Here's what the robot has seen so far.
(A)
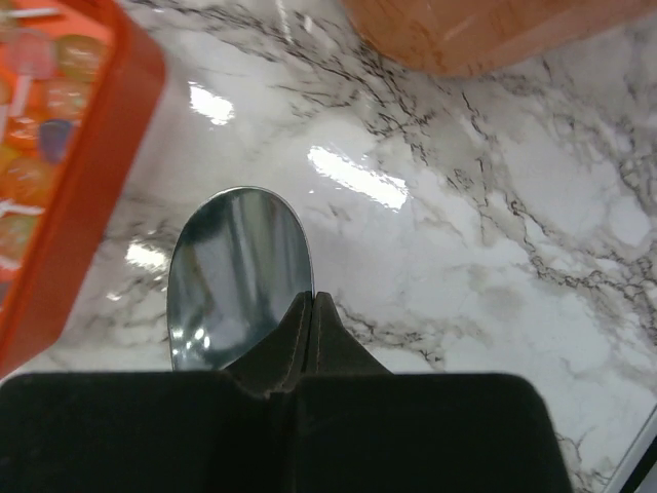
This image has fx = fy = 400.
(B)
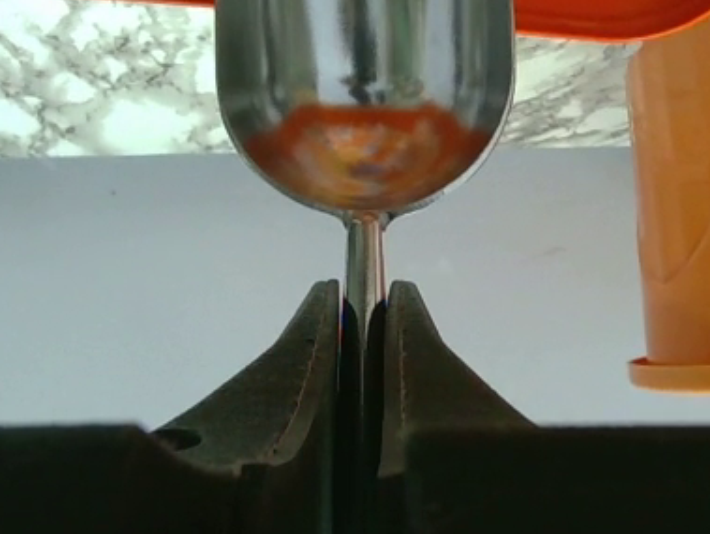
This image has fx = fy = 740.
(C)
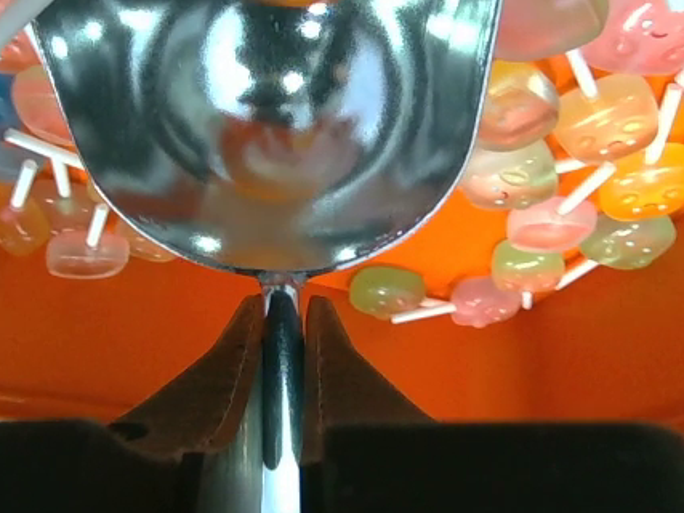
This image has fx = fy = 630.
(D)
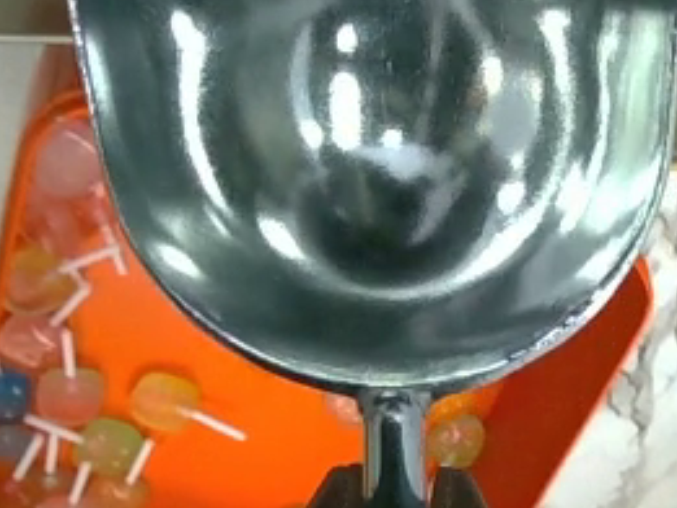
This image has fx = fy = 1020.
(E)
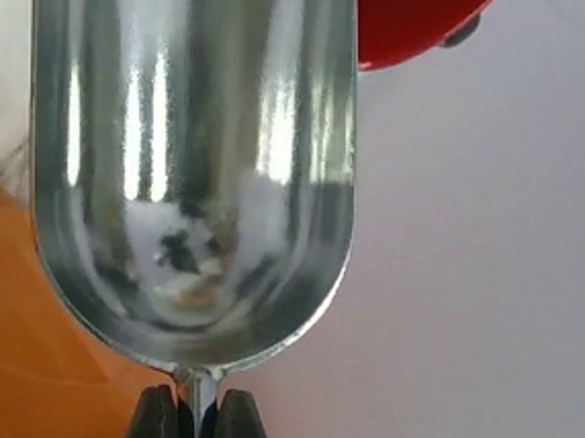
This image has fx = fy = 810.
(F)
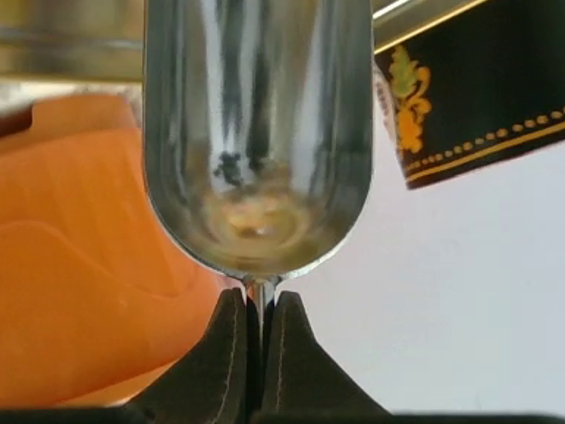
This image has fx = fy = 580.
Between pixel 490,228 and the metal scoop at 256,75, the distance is 0.405 meters.
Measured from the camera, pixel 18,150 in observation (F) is 0.314 meters away.
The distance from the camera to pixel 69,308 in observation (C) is 0.159 meters.
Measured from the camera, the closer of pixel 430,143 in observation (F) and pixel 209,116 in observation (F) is pixel 209,116 in observation (F).
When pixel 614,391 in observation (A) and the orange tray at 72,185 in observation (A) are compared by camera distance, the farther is pixel 614,391 in observation (A).
